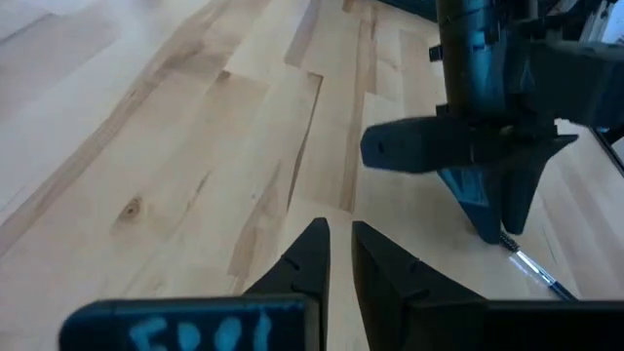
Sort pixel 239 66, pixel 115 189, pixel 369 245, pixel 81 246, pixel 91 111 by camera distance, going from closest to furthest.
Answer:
1. pixel 369 245
2. pixel 81 246
3. pixel 115 189
4. pixel 91 111
5. pixel 239 66

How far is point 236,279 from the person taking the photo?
0.534ft

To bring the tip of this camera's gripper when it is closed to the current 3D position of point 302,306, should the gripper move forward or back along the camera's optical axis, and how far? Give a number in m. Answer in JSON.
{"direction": "back", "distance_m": 0.074}

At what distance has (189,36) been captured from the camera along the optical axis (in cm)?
29.0

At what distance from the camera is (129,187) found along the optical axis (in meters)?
0.178

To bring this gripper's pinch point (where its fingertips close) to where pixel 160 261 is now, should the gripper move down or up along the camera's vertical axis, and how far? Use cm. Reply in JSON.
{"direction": "down", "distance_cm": 2.3}

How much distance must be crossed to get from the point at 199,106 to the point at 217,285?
0.138m

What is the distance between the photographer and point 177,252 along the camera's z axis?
0.163 m

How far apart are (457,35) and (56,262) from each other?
0.793ft

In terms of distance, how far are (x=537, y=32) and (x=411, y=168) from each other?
0.110 meters

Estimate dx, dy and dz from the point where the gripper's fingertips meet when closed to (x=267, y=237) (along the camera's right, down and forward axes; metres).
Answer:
(-0.037, 0.015, 0.074)

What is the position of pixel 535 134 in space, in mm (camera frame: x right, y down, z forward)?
(136, -27, 192)

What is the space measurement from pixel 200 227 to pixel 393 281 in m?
0.136

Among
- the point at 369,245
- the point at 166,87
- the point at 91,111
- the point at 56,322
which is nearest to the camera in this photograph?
the point at 369,245

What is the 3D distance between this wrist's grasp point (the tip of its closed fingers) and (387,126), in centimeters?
8.9

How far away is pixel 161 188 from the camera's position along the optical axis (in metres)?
0.184

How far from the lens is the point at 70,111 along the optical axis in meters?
0.200

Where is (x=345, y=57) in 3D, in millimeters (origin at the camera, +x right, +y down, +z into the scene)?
(34, -135, 350)

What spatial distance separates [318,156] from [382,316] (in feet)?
0.569

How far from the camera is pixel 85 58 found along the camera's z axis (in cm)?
23.4

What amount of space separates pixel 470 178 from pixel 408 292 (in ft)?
0.567

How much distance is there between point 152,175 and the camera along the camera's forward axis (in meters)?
0.188

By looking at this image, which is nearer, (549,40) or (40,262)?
(40,262)

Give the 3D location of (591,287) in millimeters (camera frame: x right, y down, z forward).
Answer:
(205, 81, 232)

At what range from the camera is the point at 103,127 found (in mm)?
200

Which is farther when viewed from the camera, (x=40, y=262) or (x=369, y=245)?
(x=40, y=262)

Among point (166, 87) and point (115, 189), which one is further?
point (166, 87)
